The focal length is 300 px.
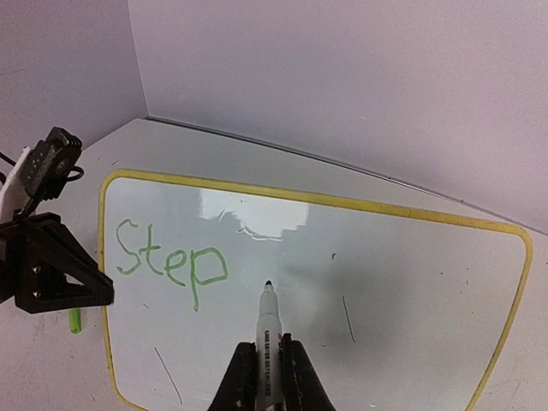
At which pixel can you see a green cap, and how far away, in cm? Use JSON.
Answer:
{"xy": [75, 321], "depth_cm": 29.7}

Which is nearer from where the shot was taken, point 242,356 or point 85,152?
point 242,356

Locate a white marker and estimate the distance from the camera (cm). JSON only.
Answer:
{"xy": [269, 324], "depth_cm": 9.5}

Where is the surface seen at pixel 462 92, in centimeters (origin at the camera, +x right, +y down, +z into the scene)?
(31.4, -18.2, 38.1)

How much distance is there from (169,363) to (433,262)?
19.5 centimetres

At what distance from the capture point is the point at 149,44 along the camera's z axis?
0.653m

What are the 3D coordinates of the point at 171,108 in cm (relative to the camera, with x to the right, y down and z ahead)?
(-26.5, -26.9, 75.4)

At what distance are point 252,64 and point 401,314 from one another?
1.792ft

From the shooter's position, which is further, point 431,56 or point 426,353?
point 431,56

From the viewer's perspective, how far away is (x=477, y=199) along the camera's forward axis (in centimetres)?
46.6

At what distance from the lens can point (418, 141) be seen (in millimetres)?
476

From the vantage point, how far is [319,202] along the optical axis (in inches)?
6.38

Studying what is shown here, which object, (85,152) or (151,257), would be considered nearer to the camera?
(151,257)

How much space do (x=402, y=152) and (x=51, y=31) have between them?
78.7cm

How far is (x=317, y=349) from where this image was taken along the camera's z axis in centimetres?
17.0

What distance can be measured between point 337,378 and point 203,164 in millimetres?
468

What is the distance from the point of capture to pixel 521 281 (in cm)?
13.8

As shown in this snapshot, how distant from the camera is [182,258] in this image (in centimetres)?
18.1

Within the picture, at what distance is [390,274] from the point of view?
158 mm
